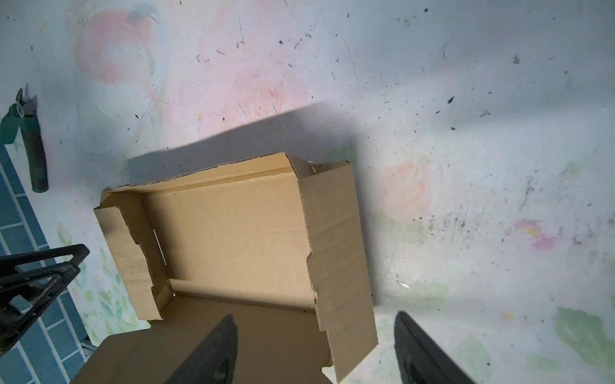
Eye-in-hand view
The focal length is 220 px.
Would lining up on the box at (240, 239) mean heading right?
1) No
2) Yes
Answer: 1) No
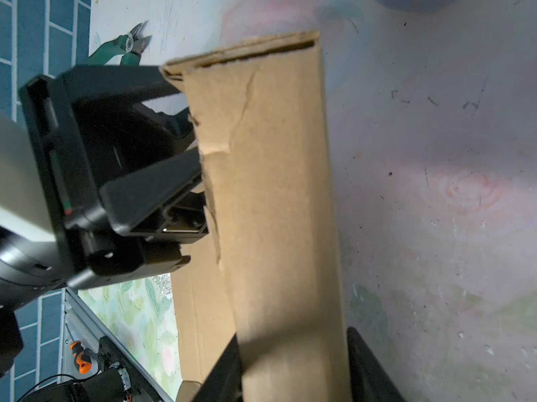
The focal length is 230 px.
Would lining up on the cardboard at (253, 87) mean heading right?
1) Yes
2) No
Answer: 2) No
